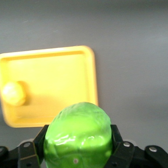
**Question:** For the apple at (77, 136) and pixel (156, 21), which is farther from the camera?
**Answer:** pixel (156, 21)

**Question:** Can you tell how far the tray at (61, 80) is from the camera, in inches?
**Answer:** Approximately 18.5 in.

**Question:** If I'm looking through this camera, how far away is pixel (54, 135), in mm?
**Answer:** The depth is 117 mm.

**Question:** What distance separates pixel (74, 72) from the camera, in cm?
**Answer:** Depth: 46.1 cm.

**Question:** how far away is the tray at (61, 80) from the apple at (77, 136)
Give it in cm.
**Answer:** Straight line: 36.9 cm.

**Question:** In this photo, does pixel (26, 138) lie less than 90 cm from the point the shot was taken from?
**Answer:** yes

